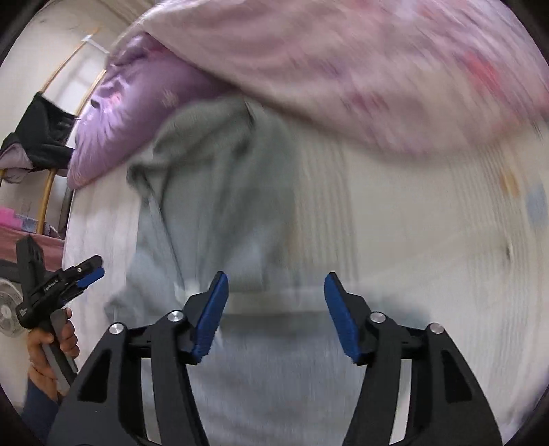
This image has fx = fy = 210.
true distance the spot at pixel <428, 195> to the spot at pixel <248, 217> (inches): 9.3
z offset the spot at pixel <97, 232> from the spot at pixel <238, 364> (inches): 8.3
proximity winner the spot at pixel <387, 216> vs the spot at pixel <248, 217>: spot at pixel <387, 216>
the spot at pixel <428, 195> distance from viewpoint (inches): 8.3
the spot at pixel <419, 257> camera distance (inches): 8.1
